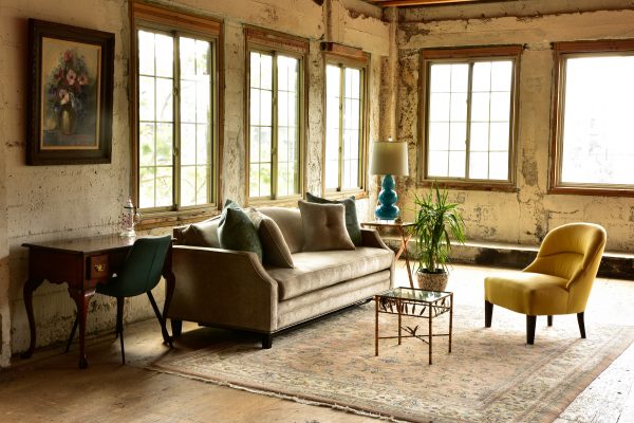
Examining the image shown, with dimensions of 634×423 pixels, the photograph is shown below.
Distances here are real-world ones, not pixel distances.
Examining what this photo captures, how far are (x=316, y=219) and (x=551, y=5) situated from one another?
4551 mm

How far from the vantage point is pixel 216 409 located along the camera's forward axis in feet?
15.5

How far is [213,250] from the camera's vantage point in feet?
20.6

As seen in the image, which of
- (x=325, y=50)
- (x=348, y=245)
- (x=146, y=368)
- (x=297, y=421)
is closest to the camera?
(x=297, y=421)

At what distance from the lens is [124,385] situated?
5148 mm

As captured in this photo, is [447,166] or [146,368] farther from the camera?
[447,166]

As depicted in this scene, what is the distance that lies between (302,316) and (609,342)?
8.03 feet

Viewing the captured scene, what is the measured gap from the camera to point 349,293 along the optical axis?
7176 mm

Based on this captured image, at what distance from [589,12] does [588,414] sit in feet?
21.0

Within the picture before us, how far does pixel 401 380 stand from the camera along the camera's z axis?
5.32m

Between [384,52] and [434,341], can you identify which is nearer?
[434,341]

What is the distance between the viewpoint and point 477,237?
10648 millimetres

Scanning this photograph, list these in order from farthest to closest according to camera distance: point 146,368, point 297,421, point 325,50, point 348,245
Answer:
point 325,50, point 348,245, point 146,368, point 297,421

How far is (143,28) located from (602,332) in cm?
461

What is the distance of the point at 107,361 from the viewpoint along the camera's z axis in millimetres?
5688

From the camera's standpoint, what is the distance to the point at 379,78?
10.8 metres

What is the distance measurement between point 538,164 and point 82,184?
19.9 feet

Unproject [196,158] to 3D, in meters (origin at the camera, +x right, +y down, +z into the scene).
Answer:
(-1.12, -0.49, 7.50)

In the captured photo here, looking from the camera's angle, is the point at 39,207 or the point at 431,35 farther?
the point at 431,35

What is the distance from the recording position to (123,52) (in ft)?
21.5

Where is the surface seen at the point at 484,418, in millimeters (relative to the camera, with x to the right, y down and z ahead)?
(959, 1183, 4629)

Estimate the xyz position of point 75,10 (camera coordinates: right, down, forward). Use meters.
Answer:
(-1.82, -1.51, 6.08)

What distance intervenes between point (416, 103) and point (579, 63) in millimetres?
2142
